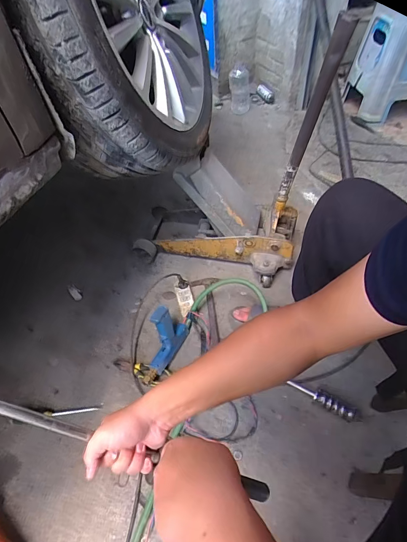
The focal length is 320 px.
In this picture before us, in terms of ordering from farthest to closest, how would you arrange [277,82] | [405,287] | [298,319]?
[277,82]
[298,319]
[405,287]

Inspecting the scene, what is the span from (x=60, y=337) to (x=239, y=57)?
211.0cm

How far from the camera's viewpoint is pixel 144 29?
2.366ft

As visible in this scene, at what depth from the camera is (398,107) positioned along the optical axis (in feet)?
5.29

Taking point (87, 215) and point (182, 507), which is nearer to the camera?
point (182, 507)

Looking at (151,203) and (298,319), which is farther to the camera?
(151,203)

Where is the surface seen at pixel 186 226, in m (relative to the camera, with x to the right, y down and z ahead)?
(-0.074, -0.191, 1.386)

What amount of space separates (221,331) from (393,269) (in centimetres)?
76.0

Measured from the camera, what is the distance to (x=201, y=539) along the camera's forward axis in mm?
239

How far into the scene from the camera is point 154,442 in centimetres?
44.6

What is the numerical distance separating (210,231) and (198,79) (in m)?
0.49

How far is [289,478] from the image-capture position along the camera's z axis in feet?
2.54

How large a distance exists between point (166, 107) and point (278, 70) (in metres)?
1.49

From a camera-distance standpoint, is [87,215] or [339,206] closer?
[339,206]

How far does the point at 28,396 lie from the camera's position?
931mm

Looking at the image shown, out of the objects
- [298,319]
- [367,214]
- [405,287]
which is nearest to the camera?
[405,287]

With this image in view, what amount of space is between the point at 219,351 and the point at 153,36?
29.54 inches

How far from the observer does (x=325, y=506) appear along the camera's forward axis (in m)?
0.73

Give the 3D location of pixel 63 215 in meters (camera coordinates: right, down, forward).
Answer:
(-0.568, -0.224, 1.304)

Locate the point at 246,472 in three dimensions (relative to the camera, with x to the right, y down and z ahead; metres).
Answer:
(0.105, 0.499, 0.789)

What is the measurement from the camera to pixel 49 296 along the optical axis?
1174 millimetres

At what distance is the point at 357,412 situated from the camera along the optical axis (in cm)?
84.3

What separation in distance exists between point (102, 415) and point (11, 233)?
0.74 metres
